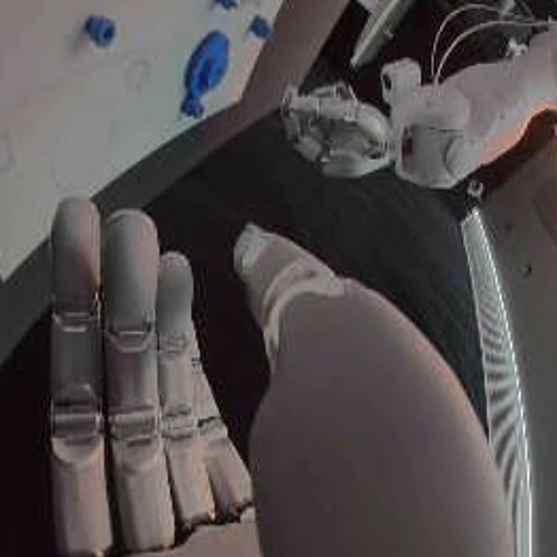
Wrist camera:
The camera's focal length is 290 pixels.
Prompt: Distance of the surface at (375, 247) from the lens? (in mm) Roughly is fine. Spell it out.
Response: one thousand four hundred twelve millimetres

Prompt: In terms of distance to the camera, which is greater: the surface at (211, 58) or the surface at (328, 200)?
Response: the surface at (328, 200)

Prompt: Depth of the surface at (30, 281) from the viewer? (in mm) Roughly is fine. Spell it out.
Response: two hundred three millimetres

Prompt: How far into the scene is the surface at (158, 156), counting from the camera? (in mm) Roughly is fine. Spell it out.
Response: three hundred thirty millimetres

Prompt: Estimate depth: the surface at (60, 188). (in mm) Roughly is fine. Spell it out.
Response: one hundred eighty-six millimetres

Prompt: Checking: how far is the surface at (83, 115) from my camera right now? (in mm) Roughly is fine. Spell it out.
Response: one hundred seventy-one millimetres

